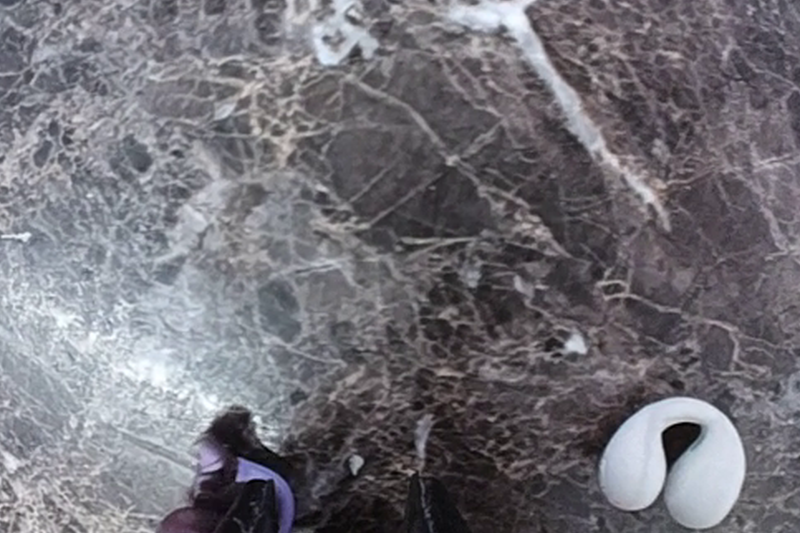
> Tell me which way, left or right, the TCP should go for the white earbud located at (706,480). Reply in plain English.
My answer: right.
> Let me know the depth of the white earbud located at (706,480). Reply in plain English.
Looks like 7.8 centimetres.
